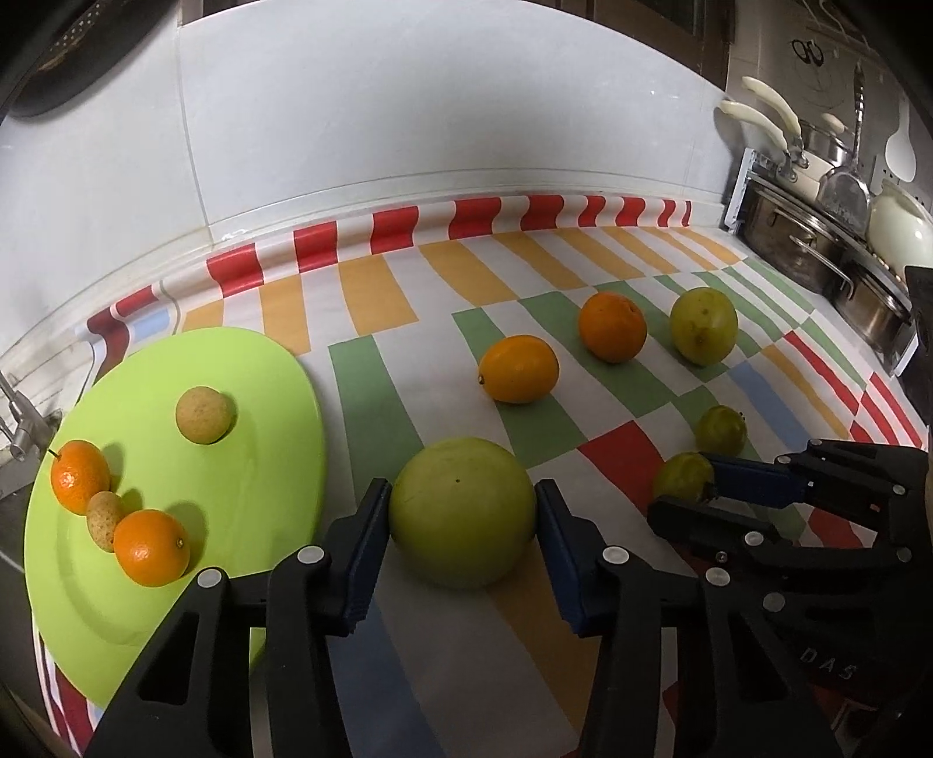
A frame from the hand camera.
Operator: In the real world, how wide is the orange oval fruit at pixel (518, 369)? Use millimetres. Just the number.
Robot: 39
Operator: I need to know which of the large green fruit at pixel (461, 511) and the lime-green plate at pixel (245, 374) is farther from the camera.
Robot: lime-green plate
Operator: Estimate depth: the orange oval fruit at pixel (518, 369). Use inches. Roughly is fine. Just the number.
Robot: 6
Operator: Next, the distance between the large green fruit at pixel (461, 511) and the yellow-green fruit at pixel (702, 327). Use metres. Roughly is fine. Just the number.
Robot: 0.18
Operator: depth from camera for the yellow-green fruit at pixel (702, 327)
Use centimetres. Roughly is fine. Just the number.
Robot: 17
